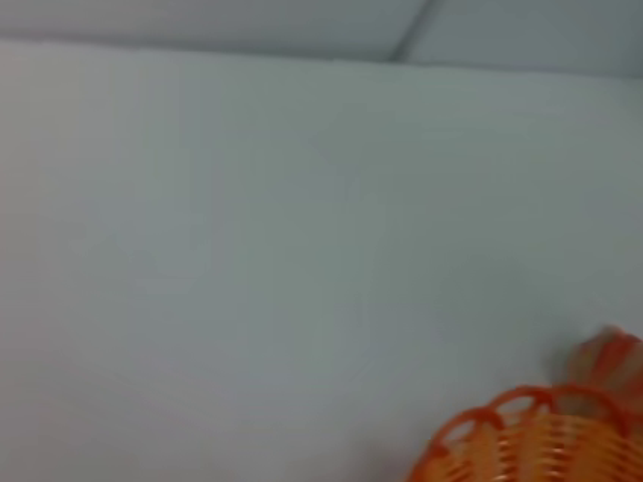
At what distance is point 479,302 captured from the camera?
41.3 cm

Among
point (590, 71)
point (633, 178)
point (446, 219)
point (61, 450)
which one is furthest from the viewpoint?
point (590, 71)

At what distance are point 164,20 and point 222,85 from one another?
0.040m

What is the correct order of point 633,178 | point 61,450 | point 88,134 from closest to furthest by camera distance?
1. point 61,450
2. point 88,134
3. point 633,178

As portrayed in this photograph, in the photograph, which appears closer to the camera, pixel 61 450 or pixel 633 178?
pixel 61 450

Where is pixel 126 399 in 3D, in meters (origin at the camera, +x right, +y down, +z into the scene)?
(-0.059, 0.048, 0.281)

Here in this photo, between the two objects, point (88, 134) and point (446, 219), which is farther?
point (446, 219)

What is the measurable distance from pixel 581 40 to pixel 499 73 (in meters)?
0.089

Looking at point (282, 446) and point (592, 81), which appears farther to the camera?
point (592, 81)

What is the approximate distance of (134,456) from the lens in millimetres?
268

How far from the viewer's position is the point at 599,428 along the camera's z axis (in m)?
0.323

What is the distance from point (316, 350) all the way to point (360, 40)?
0.801 feet

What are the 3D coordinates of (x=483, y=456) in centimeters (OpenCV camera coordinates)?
(5.1, 6.8, 29.4)

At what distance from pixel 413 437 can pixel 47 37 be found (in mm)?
228

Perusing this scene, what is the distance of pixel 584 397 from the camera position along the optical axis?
1.075 feet

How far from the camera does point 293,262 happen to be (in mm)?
367

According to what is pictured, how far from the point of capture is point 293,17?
1.567 ft

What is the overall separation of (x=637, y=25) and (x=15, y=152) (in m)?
0.532

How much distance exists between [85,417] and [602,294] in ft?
0.966

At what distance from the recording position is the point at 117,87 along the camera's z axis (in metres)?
0.396

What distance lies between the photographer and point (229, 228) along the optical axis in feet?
1.193

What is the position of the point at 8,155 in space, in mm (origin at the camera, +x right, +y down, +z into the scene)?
(-112, -31, 333)

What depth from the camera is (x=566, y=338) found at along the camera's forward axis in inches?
16.76
